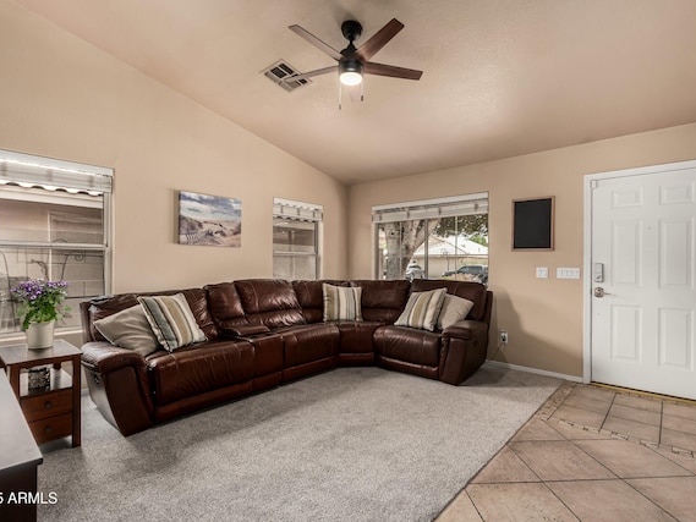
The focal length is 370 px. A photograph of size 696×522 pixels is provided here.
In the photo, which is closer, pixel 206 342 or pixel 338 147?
pixel 206 342

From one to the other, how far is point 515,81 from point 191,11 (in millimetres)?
2494

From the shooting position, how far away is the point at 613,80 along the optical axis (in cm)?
271

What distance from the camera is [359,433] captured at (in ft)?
8.35

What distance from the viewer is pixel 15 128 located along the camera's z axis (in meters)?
2.99

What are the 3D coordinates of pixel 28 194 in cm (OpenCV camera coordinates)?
(-266, -55, 319)

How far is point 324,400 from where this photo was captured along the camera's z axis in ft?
10.4

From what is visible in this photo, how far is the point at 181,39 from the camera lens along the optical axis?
3.03 m

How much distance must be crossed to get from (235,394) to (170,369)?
2.07 feet

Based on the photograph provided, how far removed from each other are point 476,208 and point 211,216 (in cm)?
309

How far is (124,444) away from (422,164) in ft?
13.3

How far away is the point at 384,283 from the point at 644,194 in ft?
9.35

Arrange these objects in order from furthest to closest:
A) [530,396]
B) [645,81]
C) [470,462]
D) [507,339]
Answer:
1. [507,339]
2. [530,396]
3. [645,81]
4. [470,462]

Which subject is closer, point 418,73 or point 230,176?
point 418,73

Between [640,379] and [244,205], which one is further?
[244,205]

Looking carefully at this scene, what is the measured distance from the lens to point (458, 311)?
3.95 m

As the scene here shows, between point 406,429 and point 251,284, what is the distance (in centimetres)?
233

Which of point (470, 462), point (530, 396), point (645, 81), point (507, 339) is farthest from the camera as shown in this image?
point (507, 339)

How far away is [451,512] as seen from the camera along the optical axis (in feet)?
5.71

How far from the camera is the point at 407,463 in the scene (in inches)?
84.8

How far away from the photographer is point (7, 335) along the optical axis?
303 cm

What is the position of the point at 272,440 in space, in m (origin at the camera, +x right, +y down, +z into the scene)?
(-0.50, 1.18, 2.46)

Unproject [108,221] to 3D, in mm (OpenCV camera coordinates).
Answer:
(-2217, -364, 3512)
